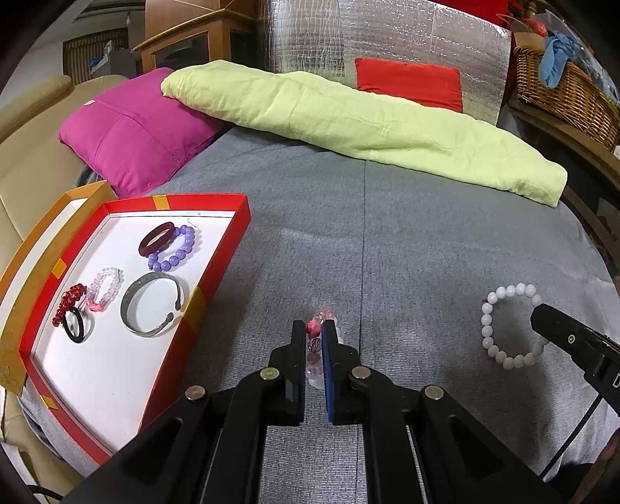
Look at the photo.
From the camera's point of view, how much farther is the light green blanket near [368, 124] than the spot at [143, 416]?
236 millimeters
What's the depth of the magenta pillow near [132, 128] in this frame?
287 millimeters
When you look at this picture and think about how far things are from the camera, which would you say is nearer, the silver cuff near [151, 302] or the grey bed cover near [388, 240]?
the silver cuff
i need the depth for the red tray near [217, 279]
186 millimeters
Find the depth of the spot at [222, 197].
230 millimeters
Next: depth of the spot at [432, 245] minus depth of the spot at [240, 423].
170 millimeters
